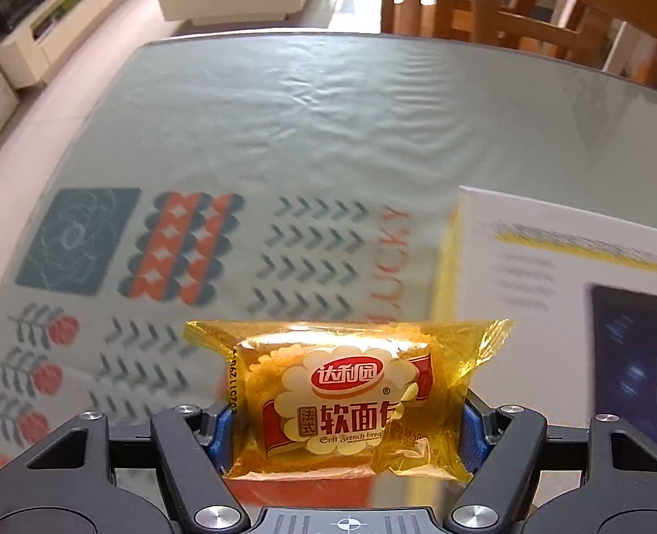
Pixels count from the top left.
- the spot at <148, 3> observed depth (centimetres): 181.1
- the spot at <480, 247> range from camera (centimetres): 18.0
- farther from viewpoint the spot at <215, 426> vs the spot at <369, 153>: spot at <369, 153>
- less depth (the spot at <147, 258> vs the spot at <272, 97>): spot at <147, 258>
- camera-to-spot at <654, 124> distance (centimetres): 30.5
